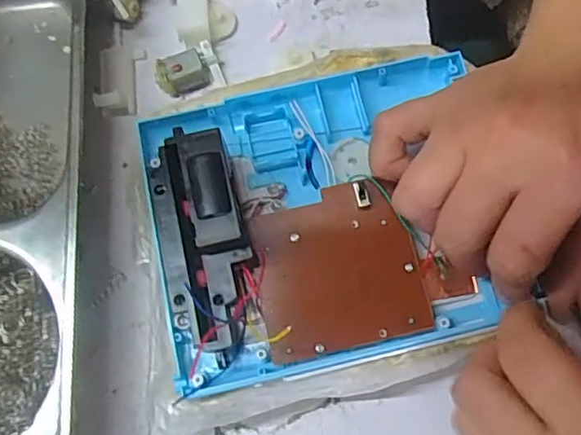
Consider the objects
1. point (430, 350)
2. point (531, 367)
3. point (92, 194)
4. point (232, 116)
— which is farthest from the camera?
point (92, 194)

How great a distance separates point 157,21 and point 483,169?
0.727 ft

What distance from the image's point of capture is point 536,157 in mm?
204

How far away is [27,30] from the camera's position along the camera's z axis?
1.123ft

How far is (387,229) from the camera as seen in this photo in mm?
259

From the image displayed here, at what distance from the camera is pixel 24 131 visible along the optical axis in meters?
0.32

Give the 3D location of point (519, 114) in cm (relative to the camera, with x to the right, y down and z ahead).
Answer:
(8.7, -3.9, 21.2)

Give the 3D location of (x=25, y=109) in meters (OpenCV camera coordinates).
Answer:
(-0.149, -0.061, 0.328)

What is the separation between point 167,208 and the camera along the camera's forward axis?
0.25m

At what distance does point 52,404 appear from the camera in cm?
24.9

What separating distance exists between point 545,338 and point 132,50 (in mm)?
270

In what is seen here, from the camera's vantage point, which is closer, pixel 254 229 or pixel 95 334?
pixel 254 229

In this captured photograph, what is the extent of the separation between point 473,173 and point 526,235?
1.22 inches

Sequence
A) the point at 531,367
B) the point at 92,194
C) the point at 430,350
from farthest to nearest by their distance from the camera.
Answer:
the point at 92,194 → the point at 430,350 → the point at 531,367

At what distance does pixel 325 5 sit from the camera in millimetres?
339

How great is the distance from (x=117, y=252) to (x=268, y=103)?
113 millimetres

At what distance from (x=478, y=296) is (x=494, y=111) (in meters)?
0.09

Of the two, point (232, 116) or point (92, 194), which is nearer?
point (232, 116)

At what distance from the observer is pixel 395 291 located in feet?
0.83

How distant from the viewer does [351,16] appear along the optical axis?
13.21 inches

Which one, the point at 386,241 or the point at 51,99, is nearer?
the point at 386,241

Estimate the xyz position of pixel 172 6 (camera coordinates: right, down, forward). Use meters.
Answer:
(-0.070, -0.126, 0.343)

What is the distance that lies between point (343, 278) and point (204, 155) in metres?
0.08
